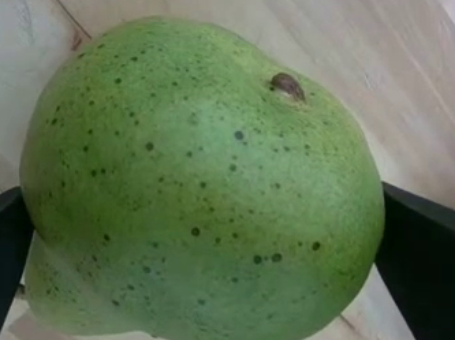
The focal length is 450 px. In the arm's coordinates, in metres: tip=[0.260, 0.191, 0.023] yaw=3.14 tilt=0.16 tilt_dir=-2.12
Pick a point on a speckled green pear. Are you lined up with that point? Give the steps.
Speckled green pear: pixel (202, 185)
Where the gripper would land: (207, 208)
Error right in the image ≈ -0.006 m
Error up in the image ≈ 0.017 m
Image right, in the arm's axes = (cos(yaw), sin(yaw)) = (cos(3.14), sin(3.14)) = (-1.000, 0.002)
Image up, in the arm's axes = (-sin(yaw), cos(yaw)) = (-0.002, -1.000)
Move = error right × image right + error up × image up = -0.006 × (-1.000, 0.002) + 0.017 × (-0.002, -1.000) = (0.006, -0.017) m
New position = tip + move = (0.260, 0.191) + (0.006, -0.017) = (0.266, 0.174) m
Distance to move = √(0.006² + (-0.017)²) = 0.018 m
Lined up (within 0.02 m)? 0.018 < 0.02, so yes
